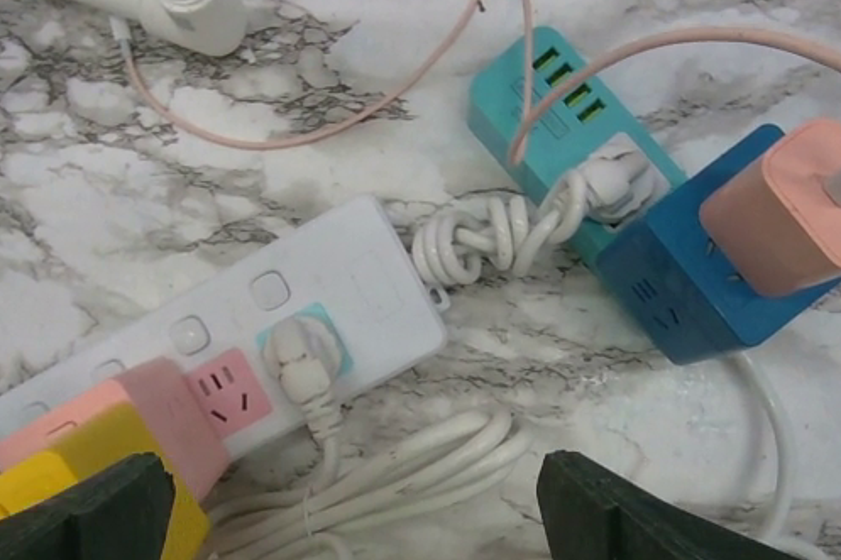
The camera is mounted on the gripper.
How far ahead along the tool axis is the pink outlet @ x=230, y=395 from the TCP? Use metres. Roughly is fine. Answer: 0.11 m
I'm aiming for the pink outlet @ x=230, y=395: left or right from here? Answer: Left
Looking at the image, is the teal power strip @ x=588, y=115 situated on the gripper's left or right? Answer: Right
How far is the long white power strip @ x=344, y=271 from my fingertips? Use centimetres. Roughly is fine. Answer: 16 cm
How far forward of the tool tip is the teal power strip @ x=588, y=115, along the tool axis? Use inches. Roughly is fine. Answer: 8 in
